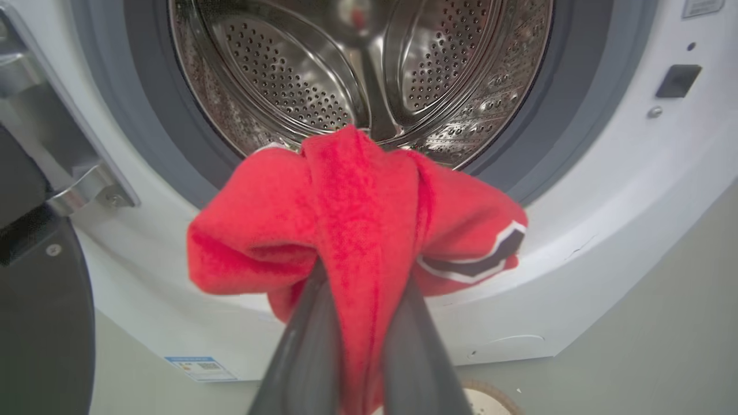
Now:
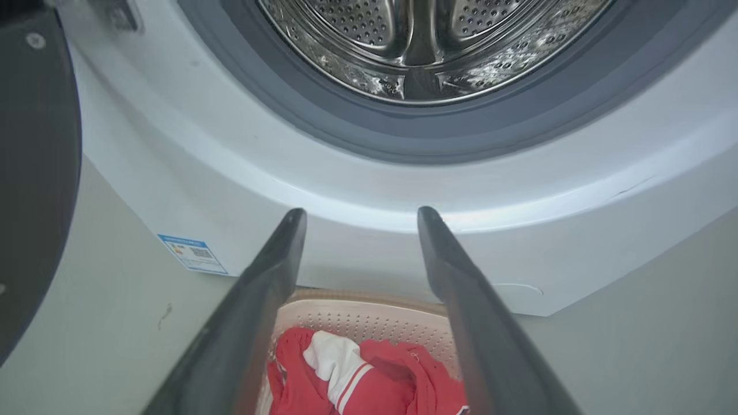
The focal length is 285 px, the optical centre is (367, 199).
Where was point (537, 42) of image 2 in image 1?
[480, 109]
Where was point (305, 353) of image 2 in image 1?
out of view
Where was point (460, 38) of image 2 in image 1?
[413, 112]
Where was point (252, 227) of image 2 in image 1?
[256, 336]
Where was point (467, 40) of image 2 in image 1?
[420, 112]
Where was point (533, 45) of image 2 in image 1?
[476, 111]
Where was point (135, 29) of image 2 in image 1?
[132, 205]
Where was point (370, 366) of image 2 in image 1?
out of view
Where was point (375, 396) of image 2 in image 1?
out of view
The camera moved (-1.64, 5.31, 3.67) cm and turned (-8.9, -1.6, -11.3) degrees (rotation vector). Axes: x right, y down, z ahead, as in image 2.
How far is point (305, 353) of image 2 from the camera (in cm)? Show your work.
Match in image 1: out of view, so can't triangulate
Depth by eye ≈ 36.0 cm
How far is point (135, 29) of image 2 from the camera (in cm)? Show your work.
Match in image 1: (132, 205)
Lens distortion: too large to triangulate
Depth by eye ≈ 19.6 cm
